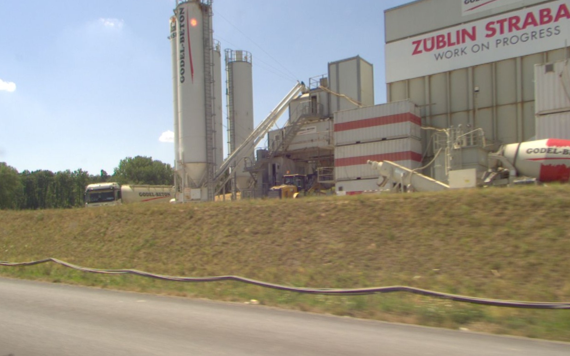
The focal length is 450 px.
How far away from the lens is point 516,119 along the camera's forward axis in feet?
105

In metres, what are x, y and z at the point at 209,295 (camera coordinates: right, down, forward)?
(-1.67, 2.48, 9.85)

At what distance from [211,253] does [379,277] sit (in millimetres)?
5838

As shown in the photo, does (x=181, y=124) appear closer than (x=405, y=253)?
No

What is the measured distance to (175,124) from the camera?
41.4 meters

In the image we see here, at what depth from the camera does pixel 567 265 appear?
9532 mm

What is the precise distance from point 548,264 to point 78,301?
9.80m

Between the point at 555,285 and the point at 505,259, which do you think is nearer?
the point at 555,285

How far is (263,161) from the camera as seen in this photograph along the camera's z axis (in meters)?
39.5

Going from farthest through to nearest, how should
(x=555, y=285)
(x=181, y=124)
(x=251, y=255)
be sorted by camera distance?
(x=181, y=124)
(x=251, y=255)
(x=555, y=285)

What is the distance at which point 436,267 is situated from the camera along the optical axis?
10.7m

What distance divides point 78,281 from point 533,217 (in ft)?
39.7

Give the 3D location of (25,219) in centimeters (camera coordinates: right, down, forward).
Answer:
(-1348, 208, 2342)

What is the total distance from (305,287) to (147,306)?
412 cm

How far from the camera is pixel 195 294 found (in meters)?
9.94

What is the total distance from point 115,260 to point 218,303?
858cm

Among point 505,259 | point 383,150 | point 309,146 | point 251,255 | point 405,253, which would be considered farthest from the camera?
point 309,146

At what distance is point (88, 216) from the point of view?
20547 mm

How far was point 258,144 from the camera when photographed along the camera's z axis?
45.5 metres

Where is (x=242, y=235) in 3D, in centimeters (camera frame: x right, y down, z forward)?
(-138, 181, 1479)

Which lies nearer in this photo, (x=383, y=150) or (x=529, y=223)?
(x=529, y=223)

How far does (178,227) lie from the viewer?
55.6 ft

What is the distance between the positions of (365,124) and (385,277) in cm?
2466
